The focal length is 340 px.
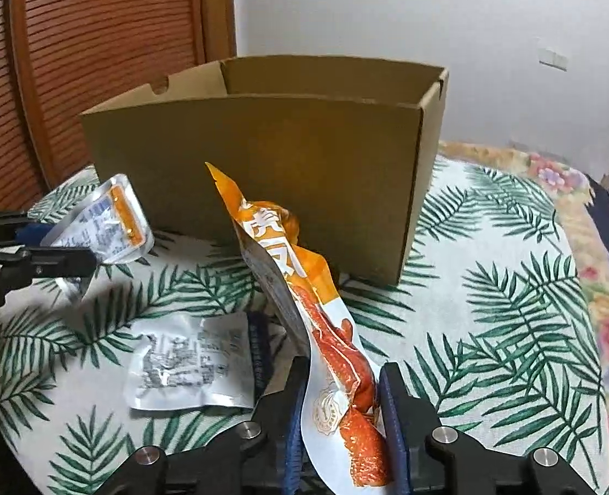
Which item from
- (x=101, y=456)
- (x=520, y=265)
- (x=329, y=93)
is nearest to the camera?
(x=101, y=456)

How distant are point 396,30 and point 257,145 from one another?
191.7 centimetres

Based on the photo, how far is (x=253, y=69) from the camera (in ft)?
1.353

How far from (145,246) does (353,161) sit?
0.444 ft

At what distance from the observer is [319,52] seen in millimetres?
1873

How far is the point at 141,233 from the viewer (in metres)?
0.198

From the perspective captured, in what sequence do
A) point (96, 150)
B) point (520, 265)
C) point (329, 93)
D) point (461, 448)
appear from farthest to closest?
point (329, 93) → point (96, 150) → point (520, 265) → point (461, 448)

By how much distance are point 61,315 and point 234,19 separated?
7.576ft

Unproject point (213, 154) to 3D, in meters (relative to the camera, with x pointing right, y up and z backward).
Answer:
(-0.063, 0.064, -0.219)

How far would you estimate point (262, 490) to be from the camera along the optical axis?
6.0cm

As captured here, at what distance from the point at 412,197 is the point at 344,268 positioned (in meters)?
0.076

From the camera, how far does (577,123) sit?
139.5cm

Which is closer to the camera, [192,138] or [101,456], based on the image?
[101,456]

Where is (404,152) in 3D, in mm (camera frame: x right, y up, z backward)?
(51, 51, -168)

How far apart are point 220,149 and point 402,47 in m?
1.908

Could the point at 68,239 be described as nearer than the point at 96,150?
Yes

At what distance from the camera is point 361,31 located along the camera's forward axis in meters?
1.690

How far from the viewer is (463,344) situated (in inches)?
7.26

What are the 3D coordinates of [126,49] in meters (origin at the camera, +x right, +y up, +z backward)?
(-0.570, 0.627, -0.815)

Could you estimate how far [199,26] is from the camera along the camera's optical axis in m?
1.037

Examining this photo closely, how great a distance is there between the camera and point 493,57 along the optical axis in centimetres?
144.5

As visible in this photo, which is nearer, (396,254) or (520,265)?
(396,254)

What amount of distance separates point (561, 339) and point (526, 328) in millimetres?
29
